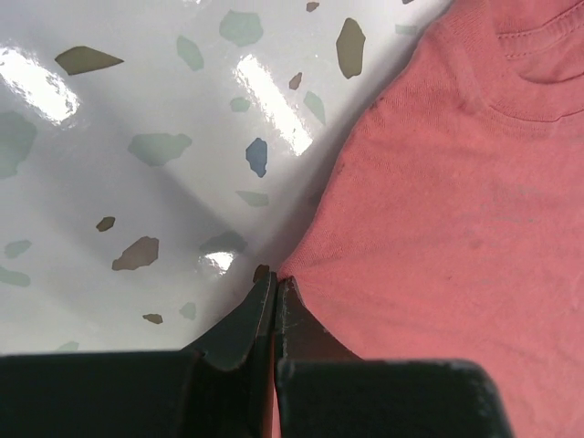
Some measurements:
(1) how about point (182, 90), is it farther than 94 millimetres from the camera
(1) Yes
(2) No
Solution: (1)
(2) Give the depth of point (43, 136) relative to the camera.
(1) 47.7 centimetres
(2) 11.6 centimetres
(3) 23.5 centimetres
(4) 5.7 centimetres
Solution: (2)
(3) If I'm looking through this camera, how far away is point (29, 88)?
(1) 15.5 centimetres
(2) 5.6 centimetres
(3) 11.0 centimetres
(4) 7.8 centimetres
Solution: (3)
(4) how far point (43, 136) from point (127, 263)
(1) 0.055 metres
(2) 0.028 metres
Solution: (1)
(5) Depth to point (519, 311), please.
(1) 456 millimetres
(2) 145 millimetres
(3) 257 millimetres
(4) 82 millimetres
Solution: (3)
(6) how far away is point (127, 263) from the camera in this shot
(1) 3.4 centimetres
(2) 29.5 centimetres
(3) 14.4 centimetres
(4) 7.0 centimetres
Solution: (3)
